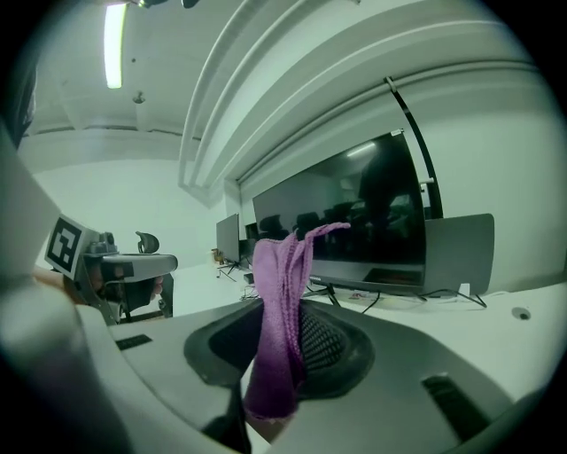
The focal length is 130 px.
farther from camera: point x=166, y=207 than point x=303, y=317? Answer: yes
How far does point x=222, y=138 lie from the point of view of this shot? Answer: 46.7 in
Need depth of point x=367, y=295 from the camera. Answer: 16.0 in
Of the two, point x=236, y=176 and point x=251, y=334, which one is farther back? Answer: point x=236, y=176
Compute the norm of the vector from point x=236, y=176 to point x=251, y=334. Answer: 66.4 in
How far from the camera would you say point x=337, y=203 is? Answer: 13.0 in
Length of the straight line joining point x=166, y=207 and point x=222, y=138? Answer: 53.4 in
